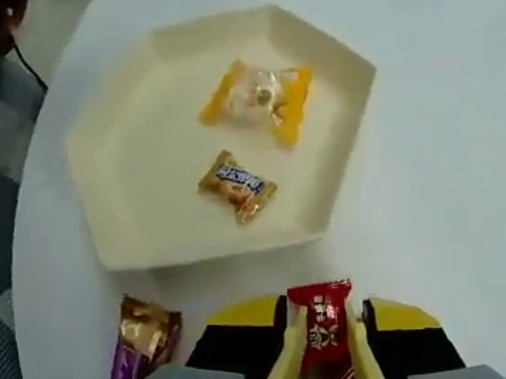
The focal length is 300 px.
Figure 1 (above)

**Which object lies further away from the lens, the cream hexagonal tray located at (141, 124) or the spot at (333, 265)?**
the cream hexagonal tray located at (141, 124)

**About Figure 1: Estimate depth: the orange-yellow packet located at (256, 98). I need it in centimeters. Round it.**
about 18 cm

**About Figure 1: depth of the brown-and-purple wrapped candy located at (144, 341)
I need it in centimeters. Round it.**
about 14 cm

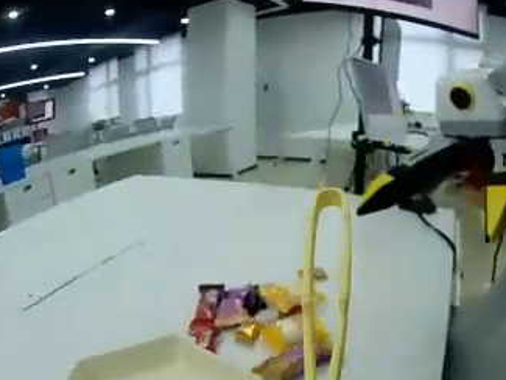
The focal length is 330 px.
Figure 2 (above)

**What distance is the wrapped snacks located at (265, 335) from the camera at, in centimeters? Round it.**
about 33 cm

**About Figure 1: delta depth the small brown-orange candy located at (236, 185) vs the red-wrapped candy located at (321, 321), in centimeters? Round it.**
about 5 cm

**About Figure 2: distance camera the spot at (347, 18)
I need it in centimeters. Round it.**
about 432 cm

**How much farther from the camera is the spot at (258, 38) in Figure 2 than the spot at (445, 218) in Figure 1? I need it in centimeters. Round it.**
497 cm

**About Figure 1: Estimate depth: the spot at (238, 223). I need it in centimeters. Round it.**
about 17 cm

